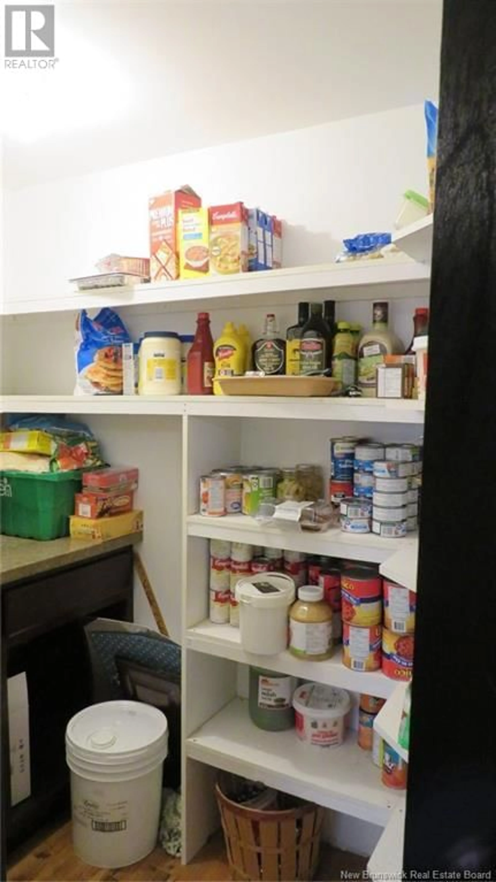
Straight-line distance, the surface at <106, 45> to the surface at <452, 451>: 1.19 m.
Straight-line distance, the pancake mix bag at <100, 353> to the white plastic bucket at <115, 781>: 1.11 m.
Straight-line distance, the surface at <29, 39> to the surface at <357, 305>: 0.93 m.
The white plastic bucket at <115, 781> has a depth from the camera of 1.65 m.
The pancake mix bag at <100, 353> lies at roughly 1.88 m from the camera.
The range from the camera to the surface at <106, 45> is 1.39 m.
